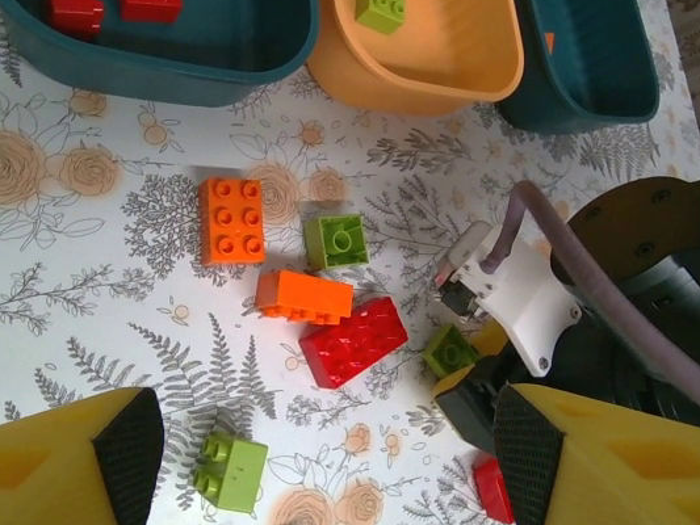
### For a person standing where the camera is and facing the same way, which hand, right or left, is nearer to the orange lego at (230, 201)?
left

### If a line-scan sensor read this frame column by column starting from the left edge, which would it capture first, the orange lego at (230, 201) or the red block at (344, 349)?
the orange lego

